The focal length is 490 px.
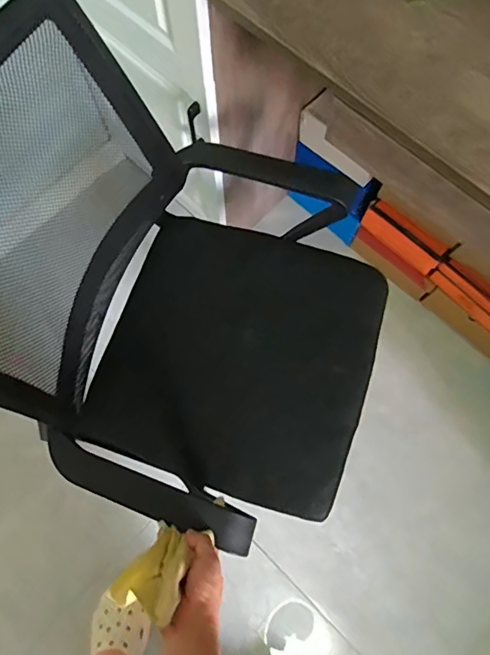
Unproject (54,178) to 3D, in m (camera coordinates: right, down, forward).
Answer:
(-0.239, -0.186, 0.603)

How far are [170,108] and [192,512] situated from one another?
0.703 meters

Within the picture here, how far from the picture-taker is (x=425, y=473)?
1188 millimetres

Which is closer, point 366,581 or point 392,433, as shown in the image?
point 366,581

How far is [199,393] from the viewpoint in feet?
2.745

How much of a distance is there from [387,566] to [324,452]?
496mm

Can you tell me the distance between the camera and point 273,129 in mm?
1035

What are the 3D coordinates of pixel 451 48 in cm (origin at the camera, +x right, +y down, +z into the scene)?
(23.5, -31.7, 54.4)

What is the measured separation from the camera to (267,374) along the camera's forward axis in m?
0.843

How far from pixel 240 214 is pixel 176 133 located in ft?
1.197

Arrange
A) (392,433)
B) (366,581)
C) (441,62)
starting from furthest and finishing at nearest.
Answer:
(392,433) → (366,581) → (441,62)

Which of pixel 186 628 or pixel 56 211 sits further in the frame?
pixel 56 211

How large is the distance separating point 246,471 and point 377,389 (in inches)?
23.20

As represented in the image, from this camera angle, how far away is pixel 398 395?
126.1 centimetres

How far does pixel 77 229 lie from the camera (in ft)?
2.148

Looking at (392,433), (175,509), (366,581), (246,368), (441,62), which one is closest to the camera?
(441,62)

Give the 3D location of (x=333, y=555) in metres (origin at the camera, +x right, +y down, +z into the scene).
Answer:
(0.198, 0.508, 1.112)

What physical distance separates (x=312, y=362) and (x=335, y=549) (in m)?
0.524

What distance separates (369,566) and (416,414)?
37.2cm

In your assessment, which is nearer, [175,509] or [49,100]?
[49,100]

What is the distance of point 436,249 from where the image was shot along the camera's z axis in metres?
1.107

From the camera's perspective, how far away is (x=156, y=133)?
2.385 ft

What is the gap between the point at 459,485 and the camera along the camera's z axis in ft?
3.821
